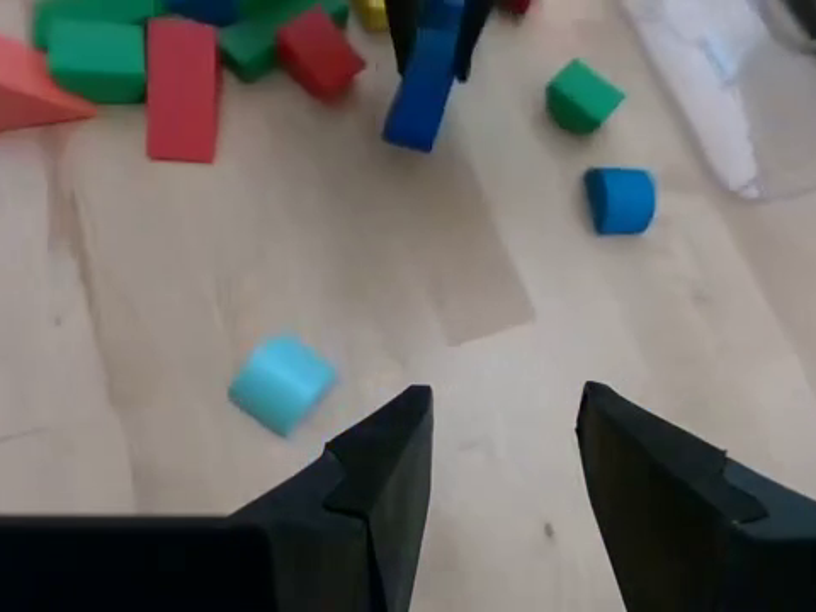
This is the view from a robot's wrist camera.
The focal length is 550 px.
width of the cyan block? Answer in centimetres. 3.4 centimeters
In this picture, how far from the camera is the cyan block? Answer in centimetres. 22.2 centimeters
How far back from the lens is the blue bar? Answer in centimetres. 25.5 centimeters
